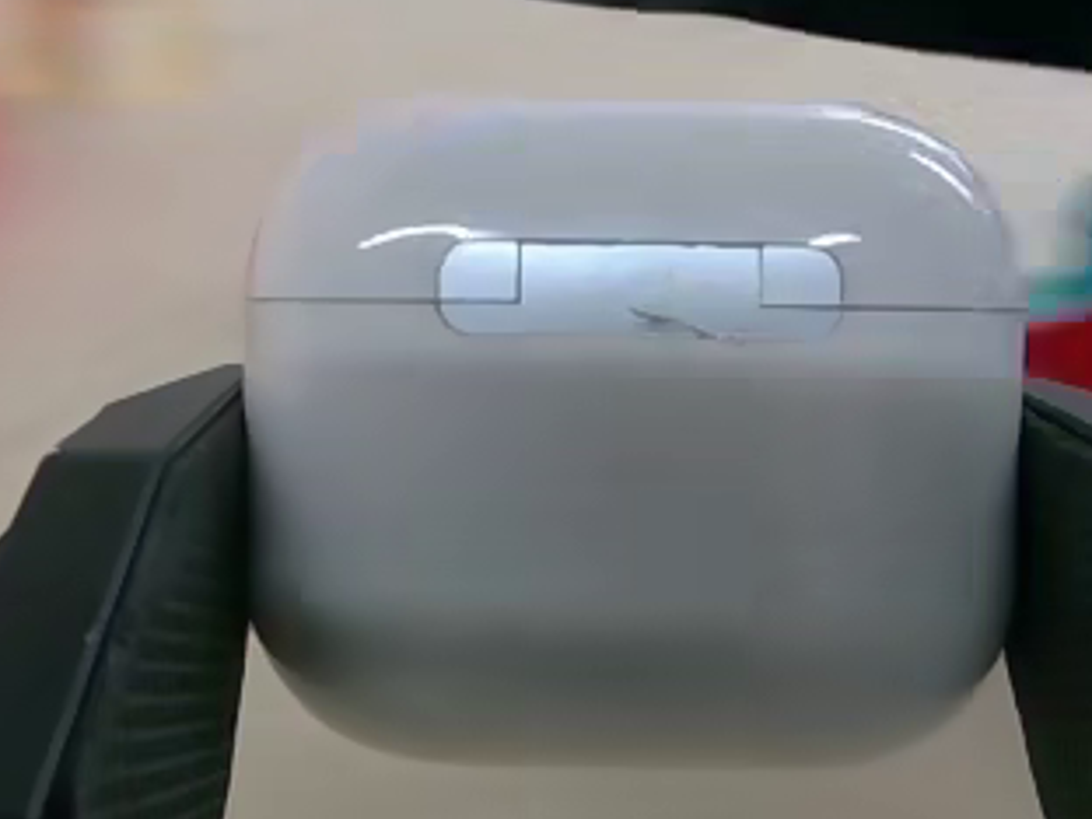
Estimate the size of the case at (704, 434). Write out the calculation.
Actual size ~ 4.8 cm
Edges: (257, 434), (1013, 434)
Size in the image = 1013 - 257 = 756 px
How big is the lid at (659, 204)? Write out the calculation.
Actual size ~ 4.6 cm
Edges: (282, 199), (996, 210)
Size in the image = sqrt((996 - 282)**2 + (210 - 199)**2) = 714 px
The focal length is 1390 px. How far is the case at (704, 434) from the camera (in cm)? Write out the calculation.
Distance = focal length * actual size / size in the image = 1390 * 4.8 / 756 = 8.8 cm
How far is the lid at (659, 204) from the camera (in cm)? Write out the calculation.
Distance = focal length * actual size / size in the image = 1390 * 4.6 / 714 = 9.0 cm
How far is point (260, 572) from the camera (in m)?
0.091
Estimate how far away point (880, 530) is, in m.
0.084
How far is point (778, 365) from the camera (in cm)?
8.5
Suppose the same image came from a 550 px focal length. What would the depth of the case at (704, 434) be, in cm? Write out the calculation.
Distance = focal length * actual size / size in the image = 550 * 4.8 / 756 = 3.5 cm
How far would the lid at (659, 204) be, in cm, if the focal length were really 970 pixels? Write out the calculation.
Distance = focal length * actual size / size in the image = 970 * 4.6 / 714 = 6.2 cm
